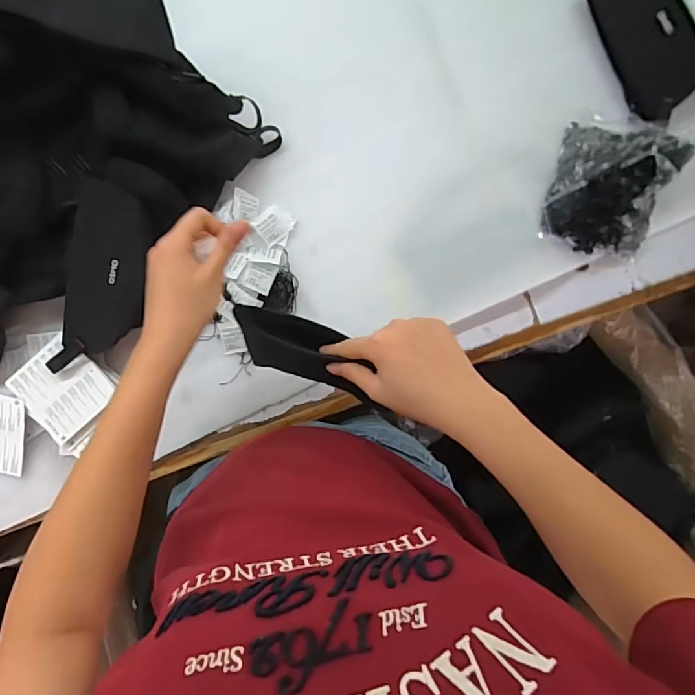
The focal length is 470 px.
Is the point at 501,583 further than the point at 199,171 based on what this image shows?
No

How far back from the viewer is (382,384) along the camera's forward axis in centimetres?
38.2

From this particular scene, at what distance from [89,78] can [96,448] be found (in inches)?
15.45

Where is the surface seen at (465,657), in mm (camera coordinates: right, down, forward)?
(48, 130, 205)

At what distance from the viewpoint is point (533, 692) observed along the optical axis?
195 millimetres

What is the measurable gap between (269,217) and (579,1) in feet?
1.574

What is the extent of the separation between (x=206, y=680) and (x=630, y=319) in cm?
80.9

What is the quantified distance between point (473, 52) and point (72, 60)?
49.9 centimetres

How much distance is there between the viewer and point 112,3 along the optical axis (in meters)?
0.437

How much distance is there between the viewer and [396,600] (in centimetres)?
22.6

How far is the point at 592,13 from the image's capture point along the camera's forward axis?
0.631 m

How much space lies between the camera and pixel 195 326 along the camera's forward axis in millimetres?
369

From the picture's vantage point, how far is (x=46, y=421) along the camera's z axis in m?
0.513

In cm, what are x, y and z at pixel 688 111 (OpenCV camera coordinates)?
(39.8, -28.0, 60.1)

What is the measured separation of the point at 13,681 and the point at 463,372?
36.0 cm

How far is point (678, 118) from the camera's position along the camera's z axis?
604 mm

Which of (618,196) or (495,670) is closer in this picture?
(495,670)

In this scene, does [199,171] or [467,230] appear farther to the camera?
[467,230]

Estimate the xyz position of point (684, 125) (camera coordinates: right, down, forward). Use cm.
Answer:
(39.1, -26.1, 59.6)

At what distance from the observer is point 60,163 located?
480 mm

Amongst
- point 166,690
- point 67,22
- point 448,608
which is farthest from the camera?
point 67,22

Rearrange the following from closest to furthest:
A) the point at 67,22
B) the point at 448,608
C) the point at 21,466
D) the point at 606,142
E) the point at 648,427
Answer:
the point at 448,608 < the point at 67,22 < the point at 21,466 < the point at 606,142 < the point at 648,427

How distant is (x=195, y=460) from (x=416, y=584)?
0.402 m
